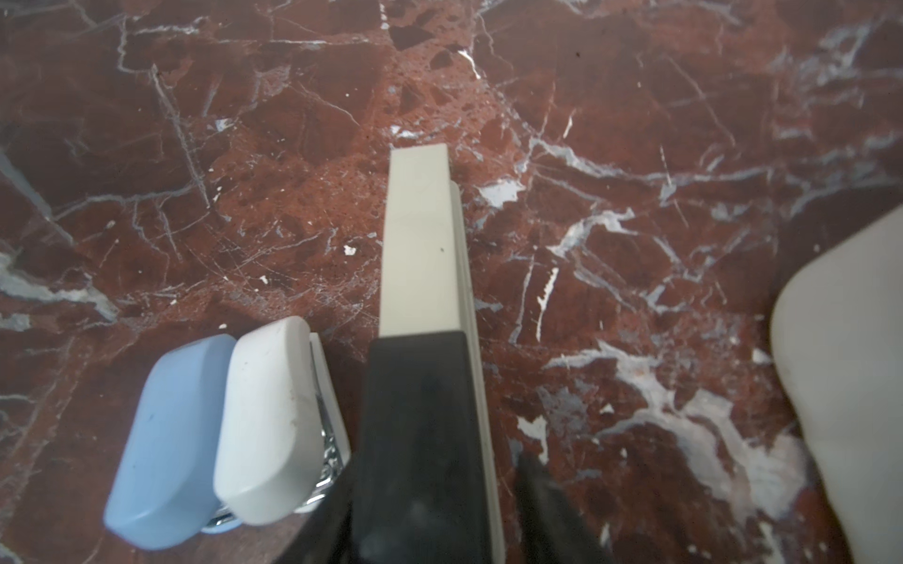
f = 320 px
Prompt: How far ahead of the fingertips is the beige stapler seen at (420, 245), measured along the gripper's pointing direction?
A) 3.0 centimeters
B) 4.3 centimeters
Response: A) 3.0 centimeters

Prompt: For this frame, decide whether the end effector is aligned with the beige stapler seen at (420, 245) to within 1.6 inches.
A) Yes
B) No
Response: B) No

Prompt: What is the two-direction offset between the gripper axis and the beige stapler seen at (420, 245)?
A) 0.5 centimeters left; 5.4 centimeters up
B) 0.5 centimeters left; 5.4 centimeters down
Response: A) 0.5 centimeters left; 5.4 centimeters up

